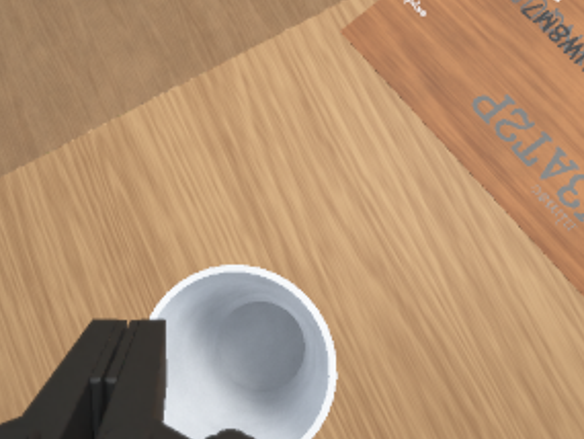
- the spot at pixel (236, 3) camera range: 1.127 meters
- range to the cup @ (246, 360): 0.330 meters
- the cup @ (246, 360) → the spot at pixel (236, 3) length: 0.973 meters
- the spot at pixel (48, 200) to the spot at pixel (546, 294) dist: 0.328 meters
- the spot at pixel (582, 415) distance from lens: 0.322 meters
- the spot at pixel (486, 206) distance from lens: 0.342 meters
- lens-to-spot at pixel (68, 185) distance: 0.358 meters
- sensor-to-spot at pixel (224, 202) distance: 0.351 meters
